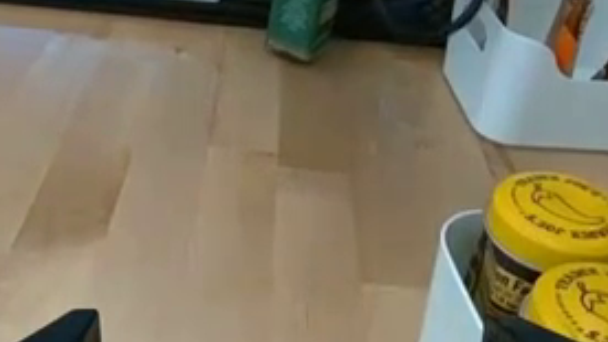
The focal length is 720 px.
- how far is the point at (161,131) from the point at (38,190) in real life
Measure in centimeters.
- 10 cm.
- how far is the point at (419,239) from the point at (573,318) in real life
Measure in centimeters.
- 20 cm.
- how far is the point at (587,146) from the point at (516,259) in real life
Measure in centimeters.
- 30 cm.
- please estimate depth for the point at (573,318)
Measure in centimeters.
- 22 cm.
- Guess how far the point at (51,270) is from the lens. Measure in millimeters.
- 358 mm.
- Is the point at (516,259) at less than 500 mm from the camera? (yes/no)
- Yes.
